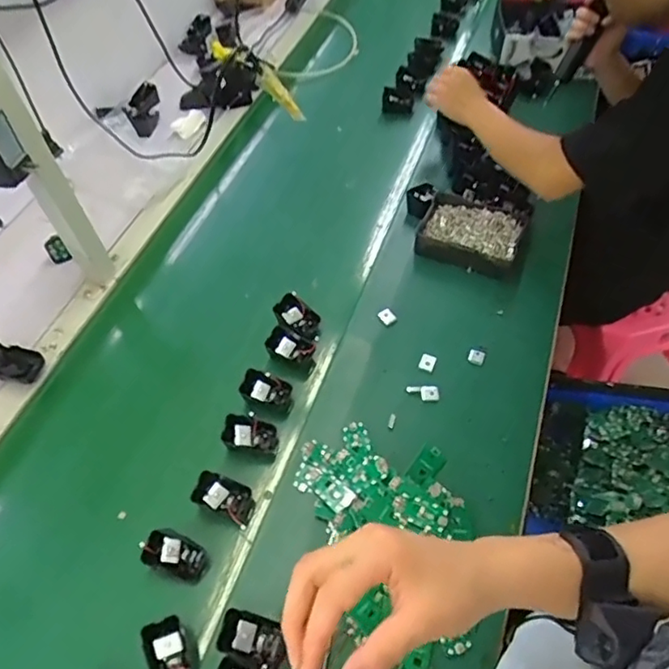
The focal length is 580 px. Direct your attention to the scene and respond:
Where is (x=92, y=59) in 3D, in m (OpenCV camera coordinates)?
(-0.491, -0.558, 1.184)

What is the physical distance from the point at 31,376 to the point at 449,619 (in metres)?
0.749

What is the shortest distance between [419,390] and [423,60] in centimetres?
101.8

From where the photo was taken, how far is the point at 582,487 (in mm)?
929

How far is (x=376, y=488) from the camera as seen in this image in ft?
2.344

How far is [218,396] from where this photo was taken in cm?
101.0

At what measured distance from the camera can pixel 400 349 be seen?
0.870 m

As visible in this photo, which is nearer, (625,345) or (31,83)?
(31,83)

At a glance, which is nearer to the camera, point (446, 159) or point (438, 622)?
point (438, 622)

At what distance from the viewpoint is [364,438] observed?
767mm

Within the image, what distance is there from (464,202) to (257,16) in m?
0.895

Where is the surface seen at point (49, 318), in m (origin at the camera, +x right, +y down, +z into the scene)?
(-0.465, -0.026, 0.953)

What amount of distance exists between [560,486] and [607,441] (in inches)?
5.17

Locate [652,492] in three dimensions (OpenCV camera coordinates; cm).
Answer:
(49.0, 24.3, 89.7)

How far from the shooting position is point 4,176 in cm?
73.6

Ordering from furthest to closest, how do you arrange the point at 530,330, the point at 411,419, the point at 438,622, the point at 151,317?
the point at 151,317, the point at 530,330, the point at 411,419, the point at 438,622

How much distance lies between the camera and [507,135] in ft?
3.096

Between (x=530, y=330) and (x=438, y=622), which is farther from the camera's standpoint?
(x=530, y=330)

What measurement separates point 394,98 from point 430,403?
755 millimetres

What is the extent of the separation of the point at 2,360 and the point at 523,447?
762 mm

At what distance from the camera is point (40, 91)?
1.120 m

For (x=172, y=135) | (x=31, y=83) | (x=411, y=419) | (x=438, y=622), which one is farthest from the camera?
(x=172, y=135)

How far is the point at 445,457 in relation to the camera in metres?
0.748
